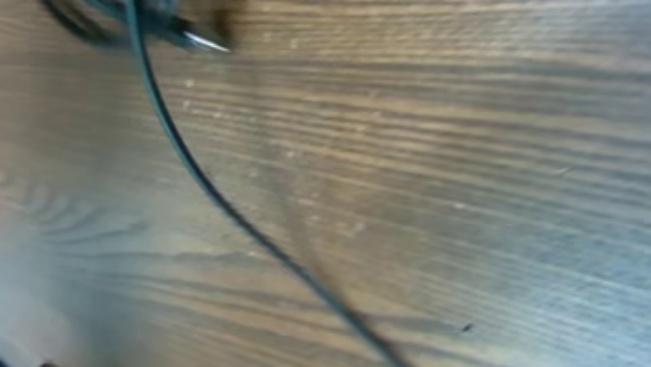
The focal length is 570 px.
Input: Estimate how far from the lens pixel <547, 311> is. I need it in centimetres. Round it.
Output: 17 cm.
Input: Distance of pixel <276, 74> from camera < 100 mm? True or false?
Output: False.
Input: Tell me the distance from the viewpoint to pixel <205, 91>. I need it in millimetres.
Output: 240 mm.
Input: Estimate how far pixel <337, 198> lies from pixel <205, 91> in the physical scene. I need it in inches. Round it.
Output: 3 in.
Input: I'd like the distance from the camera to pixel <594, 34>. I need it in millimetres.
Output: 142 mm.
